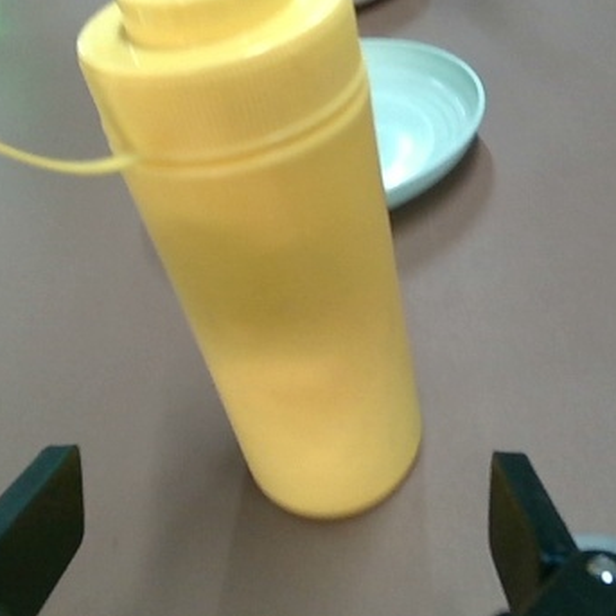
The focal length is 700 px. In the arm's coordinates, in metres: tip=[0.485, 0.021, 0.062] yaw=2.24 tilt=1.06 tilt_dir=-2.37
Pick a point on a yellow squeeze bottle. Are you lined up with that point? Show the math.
Yellow squeeze bottle: pixel (223, 69)
Spot straight below the gripper: (345, 599)
Error right in the image ≈ 0.008 m, after correcting for the viewing angle (in raw pixels, the point is left of the landing spot)
Error up in the image ≈ 0.019 m
Image right, in the arm's axes = (cos(yaw), sin(yaw)) = (cos(2.24), sin(2.24)) = (-0.620, 0.784)
Image up, in the arm's axes = (-sin(yaw), cos(yaw)) = (-0.784, -0.620)
Move = error right * image right + error up * image up = 0.008 * (-0.620, 0.784) + 0.019 * (-0.784, -0.620) = (-0.020, -0.006) m
Goal = tip + move = (0.485, 0.021) + (-0.020, -0.006) = (0.465, 0.015) m
Distance to move = sqrt((-0.020)^2 + (-0.006)^2) = 0.021 m
Lined up (within 0.02 m)? 0.021 >= 0.02, so no
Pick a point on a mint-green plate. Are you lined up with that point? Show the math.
Mint-green plate: pixel (428, 96)
Spot straight below the gripper: (345, 599)
Error right in the image ≈ 0.059 m
Error up in the image ≈ 0.290 m
Image right, in the arm's axes = (cos(yaw), sin(yaw)) = (cos(2.24), sin(2.24)) = (-0.620, 0.784)
Image up, in the arm's axes = (-sin(yaw), cos(yaw)) = (-0.784, -0.620)
Move = error right * image right + error up * image up = 0.059 * (-0.620, 0.784) + 0.290 * (-0.784, -0.620) = (-0.264, -0.134) m
Goal = tip + move = (0.485, 0.021) + (-0.264, -0.134) = (0.221, -0.113) m
Distance to move = sqrt((-0.264)^2 + (-0.134)^2) = 0.296 m
Lined up (within 0.02 m)? 0.296 >= 0.02, so no
